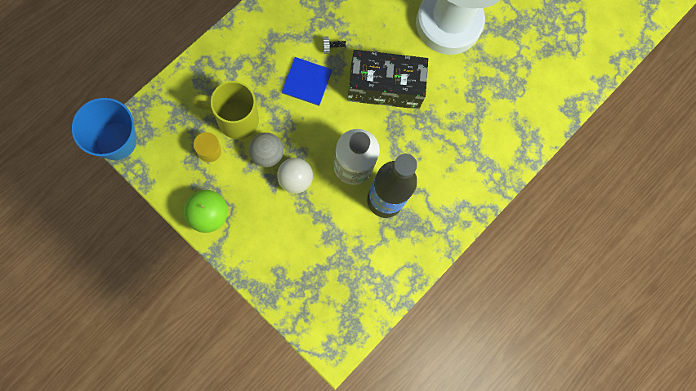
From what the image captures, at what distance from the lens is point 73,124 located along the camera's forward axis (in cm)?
104.5

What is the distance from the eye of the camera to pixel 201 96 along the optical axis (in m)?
1.068

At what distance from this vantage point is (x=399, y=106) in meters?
1.161

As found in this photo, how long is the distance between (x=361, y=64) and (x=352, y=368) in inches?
18.84

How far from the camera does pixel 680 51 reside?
225.3 centimetres

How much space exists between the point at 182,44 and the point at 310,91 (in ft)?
3.712

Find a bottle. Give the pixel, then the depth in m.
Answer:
[355,156], 1.020 m

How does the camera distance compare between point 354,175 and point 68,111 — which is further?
point 68,111

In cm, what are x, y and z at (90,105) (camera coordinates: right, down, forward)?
(-39.3, -13.7, 105.8)

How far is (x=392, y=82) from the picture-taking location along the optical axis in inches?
43.48

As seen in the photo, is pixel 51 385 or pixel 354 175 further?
pixel 51 385

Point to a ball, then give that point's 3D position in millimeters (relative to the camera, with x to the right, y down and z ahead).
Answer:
[265,149], at (-128, -71, 1078)

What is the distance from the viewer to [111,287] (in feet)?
6.512

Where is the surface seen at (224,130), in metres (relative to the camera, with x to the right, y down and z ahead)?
(-0.197, -0.104, 1.105)

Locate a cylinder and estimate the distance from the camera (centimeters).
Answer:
[207,147], 109.0 centimeters

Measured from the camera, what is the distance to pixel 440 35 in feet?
3.801

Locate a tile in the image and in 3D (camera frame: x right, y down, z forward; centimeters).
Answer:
[306,81], at (-6.9, -19.1, 115.8)

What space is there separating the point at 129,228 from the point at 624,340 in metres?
1.494

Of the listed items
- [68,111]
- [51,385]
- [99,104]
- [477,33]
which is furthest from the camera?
[68,111]

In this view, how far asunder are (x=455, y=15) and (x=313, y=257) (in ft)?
1.464

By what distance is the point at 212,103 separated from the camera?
41.61 inches
